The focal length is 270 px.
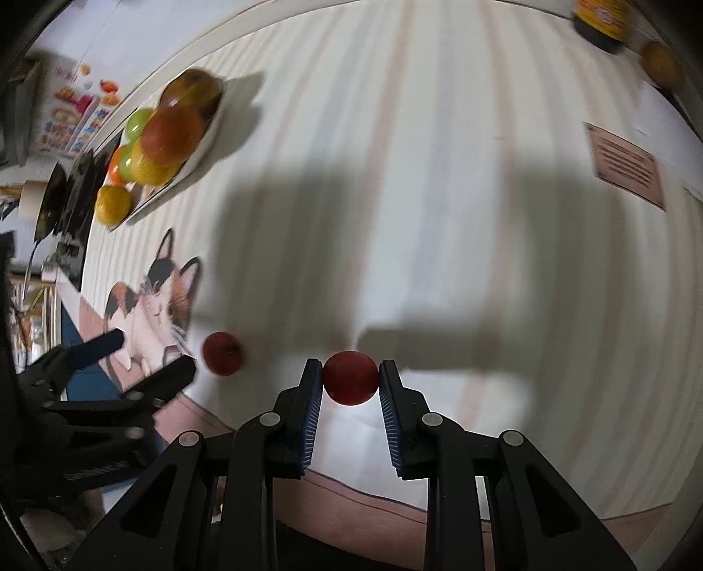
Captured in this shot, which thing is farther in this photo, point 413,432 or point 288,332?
point 288,332

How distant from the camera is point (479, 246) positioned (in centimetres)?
13.3

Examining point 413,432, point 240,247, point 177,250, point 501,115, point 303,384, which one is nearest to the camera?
point 413,432

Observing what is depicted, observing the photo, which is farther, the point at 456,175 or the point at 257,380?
the point at 257,380

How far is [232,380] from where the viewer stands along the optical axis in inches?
7.30

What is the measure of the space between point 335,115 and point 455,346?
0.178 metres

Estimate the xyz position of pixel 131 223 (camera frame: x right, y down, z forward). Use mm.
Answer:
(-301, -103, 274)

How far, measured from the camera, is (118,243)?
0.289 m

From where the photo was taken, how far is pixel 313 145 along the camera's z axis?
0.569ft

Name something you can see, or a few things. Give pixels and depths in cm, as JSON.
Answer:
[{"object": "small red fruit", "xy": [350, 377], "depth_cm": 11.2}, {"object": "striped cloth", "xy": [439, 175], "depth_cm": 14.2}]

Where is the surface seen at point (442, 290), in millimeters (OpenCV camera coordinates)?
(49, -4, 139)

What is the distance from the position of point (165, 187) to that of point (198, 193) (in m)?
0.042

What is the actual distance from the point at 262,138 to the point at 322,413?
0.217 metres

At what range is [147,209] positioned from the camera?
0.256m

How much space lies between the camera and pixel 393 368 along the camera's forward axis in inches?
4.28

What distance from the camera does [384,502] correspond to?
0.456ft

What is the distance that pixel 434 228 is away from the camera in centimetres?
14.2

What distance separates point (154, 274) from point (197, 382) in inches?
5.08
